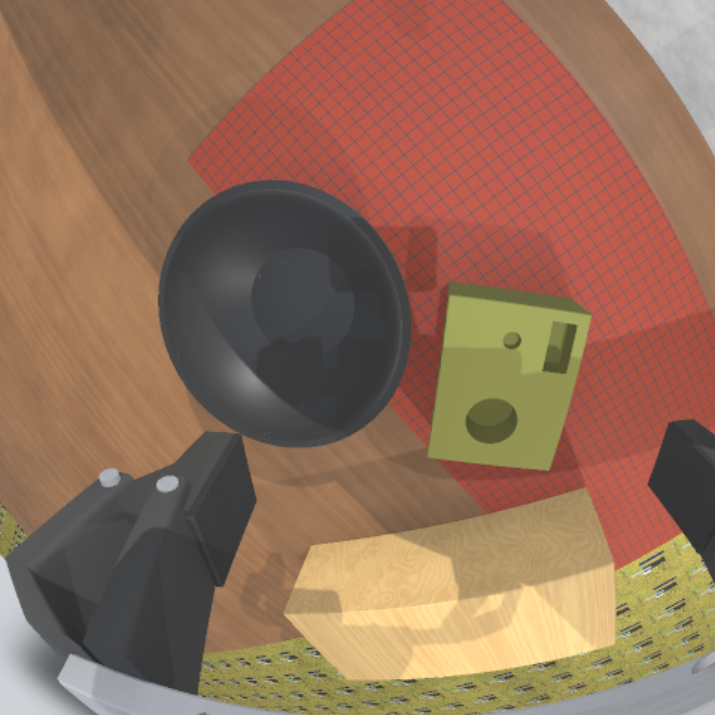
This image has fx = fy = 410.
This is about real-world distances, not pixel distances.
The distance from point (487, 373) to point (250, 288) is 0.148 m.
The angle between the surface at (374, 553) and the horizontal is 90 deg.
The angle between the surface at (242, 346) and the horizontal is 42 deg.
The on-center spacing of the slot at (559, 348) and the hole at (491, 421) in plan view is 0.053 m.
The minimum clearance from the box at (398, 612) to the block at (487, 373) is 0.052 m.
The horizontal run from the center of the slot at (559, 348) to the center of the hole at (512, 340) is 0.025 m.
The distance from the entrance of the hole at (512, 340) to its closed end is 0.007 m.
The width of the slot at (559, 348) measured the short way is 0.013 m.
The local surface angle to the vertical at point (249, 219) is 38 deg.
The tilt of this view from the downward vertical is 25 deg.
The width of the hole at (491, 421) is 0.028 m.
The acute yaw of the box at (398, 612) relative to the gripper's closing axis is 21 deg.
